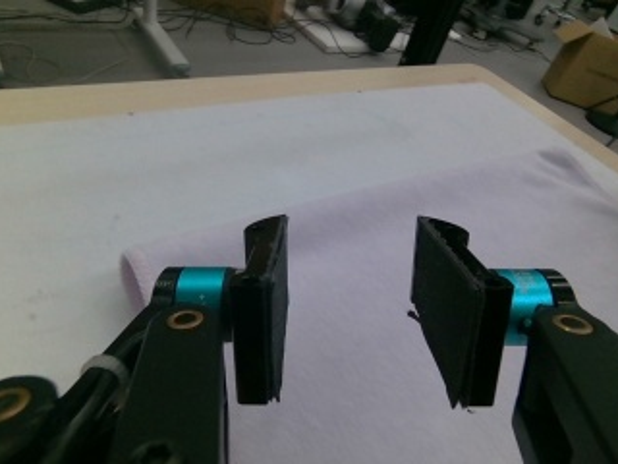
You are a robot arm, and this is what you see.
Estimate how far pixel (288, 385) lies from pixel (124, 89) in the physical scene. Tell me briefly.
roughly 26.9cm
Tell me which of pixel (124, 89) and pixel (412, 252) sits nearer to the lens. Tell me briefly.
That would be pixel (412, 252).
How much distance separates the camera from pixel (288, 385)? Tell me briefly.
Maybe 17.3cm.
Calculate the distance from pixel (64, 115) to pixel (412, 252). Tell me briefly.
Straight line: 24.7cm.
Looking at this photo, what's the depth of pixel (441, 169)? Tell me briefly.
Roughly 32.2cm.
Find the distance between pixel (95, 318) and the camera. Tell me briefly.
It's 17.3cm away.
